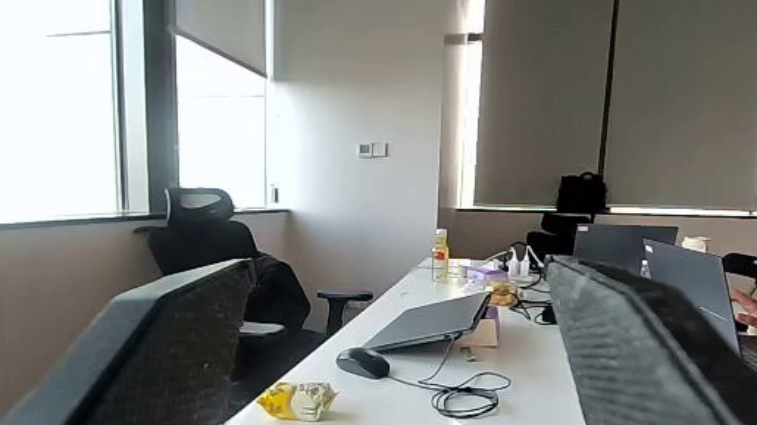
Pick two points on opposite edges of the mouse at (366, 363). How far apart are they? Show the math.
Physical size ≈ 9.6 cm
Opposite edges: (339, 354), (389, 371)
Apparent size = √((389 - 339)² + (371 - 354)²) = 53 px
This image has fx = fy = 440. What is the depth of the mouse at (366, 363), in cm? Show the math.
Distance from the camera = focal length × physical size / apparent size = 440 × 9.6 / 53 = 79.7 cm
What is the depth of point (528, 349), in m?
0.929
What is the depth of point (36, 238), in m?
1.227
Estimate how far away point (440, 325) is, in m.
0.897
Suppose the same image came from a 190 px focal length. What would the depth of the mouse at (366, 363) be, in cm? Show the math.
Distance from the camera = focal length × physical size / apparent size = 190 × 9.6 / 53 = 34.4 cm
